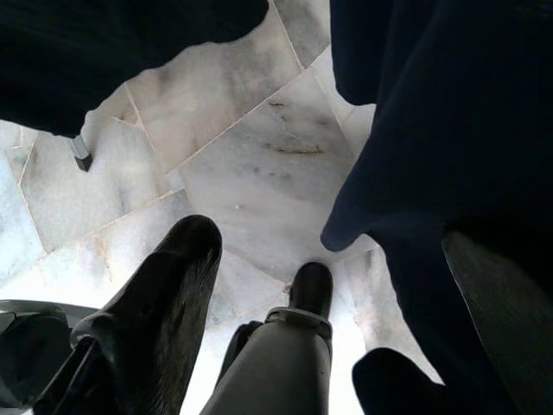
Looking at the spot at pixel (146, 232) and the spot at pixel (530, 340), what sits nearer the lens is the spot at pixel (530, 340).
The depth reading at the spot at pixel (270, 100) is 64.1 centimeters.
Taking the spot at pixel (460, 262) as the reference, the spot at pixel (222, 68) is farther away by 56.9 centimeters.
